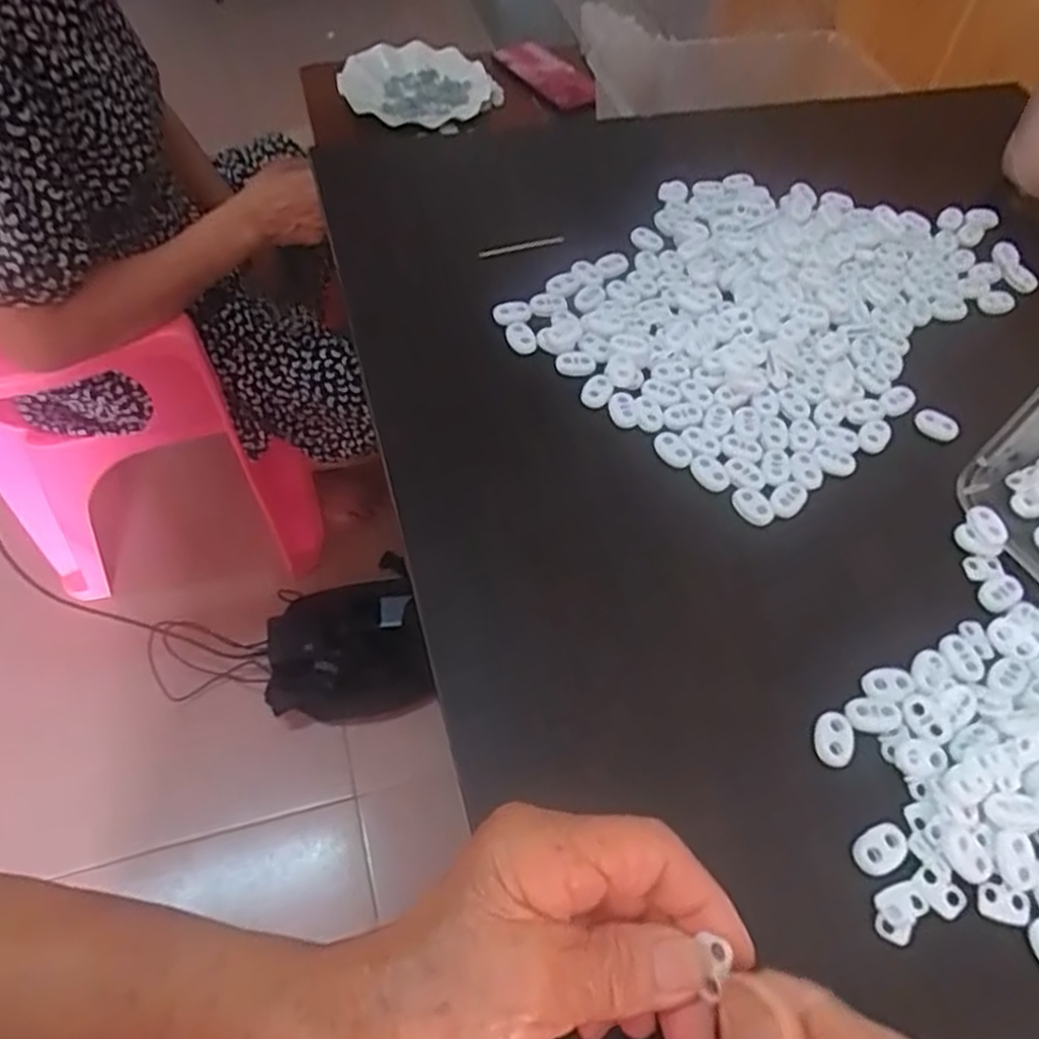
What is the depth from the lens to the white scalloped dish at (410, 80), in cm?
101.0
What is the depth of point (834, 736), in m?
0.332
